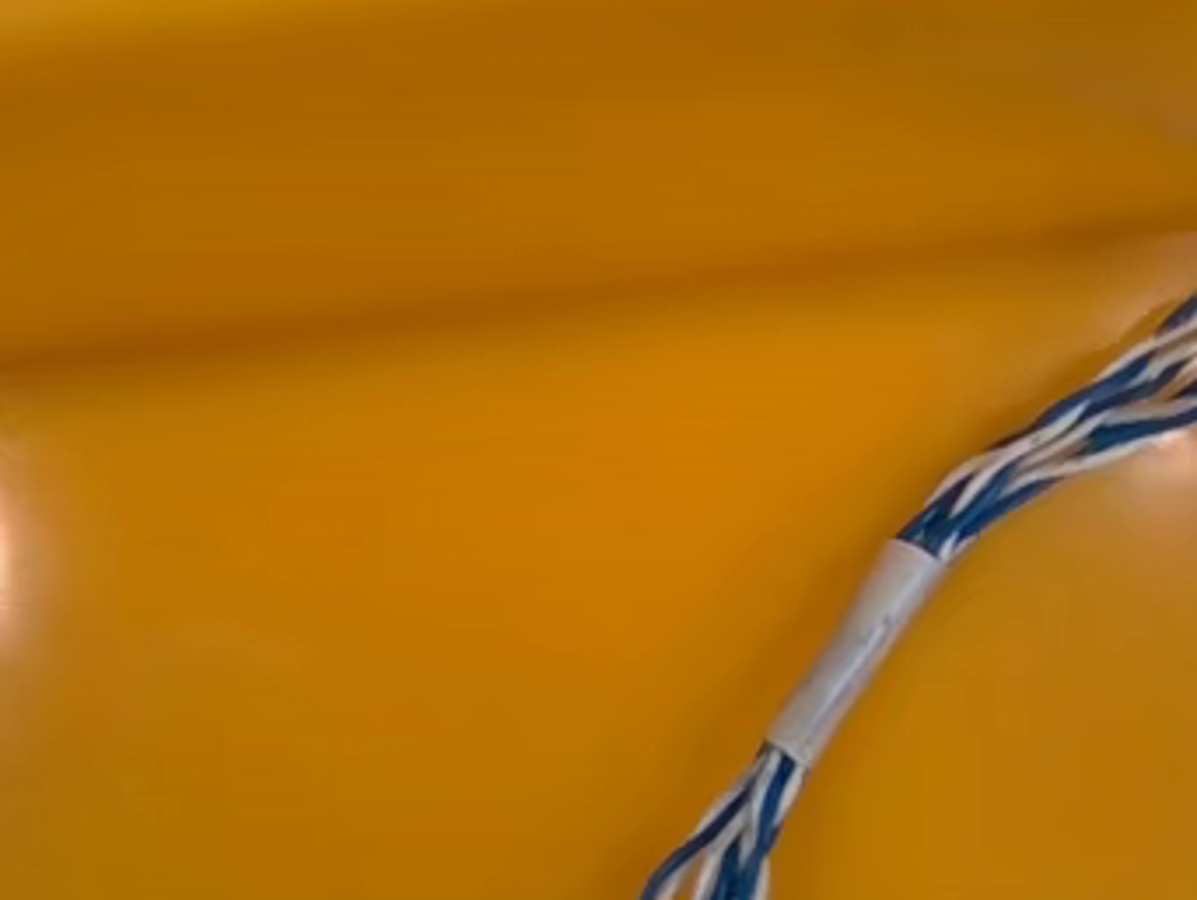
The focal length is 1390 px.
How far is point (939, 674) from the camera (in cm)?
11.8
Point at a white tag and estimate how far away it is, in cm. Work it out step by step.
Position in the image: (897, 586)
Edges: (787, 750), (919, 552)
Apparent span = sqrt((919 - 787)^2 + (750 - 552)^2) = 238 px
Physical span ≈ 2.0 cm
Distance from the camera = focal length * physical span / apparent span = 1390 * 2.0 / 238 = 11.7 cm
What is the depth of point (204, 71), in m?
0.061
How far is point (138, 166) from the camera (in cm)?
7.2
